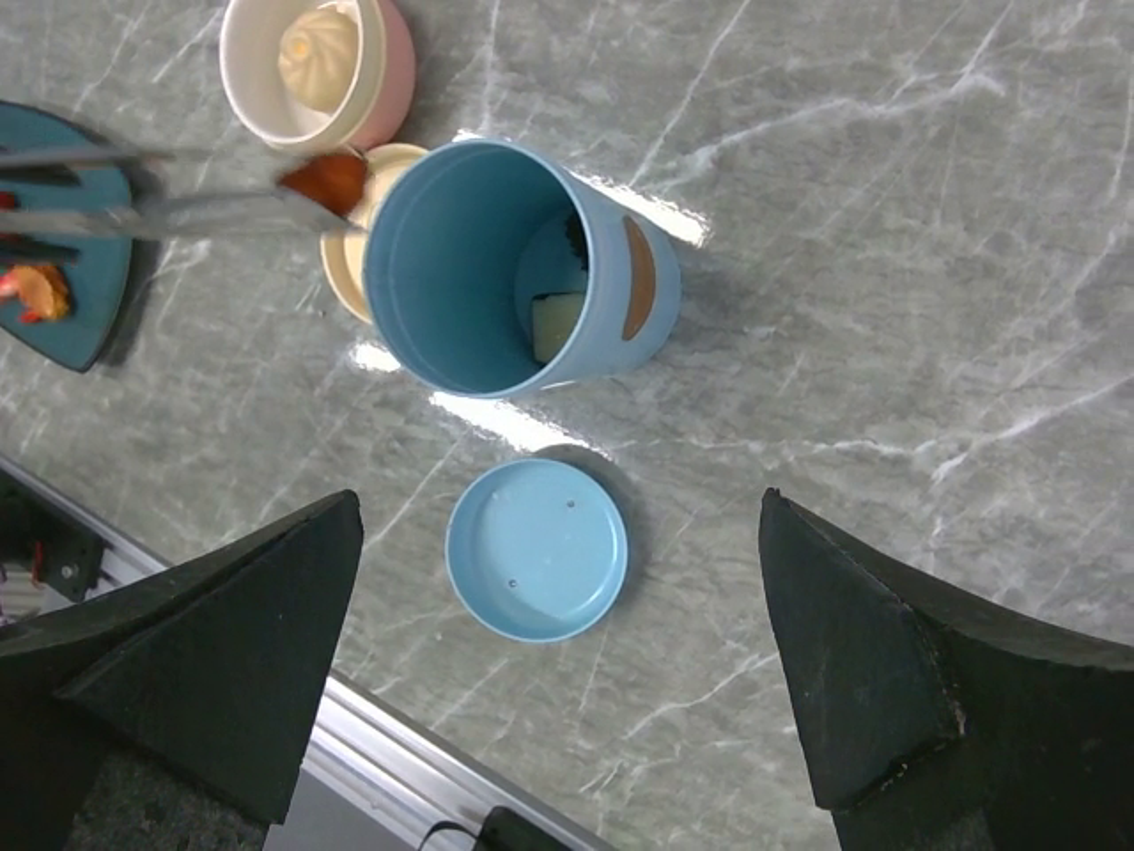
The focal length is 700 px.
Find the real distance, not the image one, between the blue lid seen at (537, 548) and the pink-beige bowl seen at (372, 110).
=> 288mm
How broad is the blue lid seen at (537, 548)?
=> 111mm
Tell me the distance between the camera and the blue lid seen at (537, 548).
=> 446mm
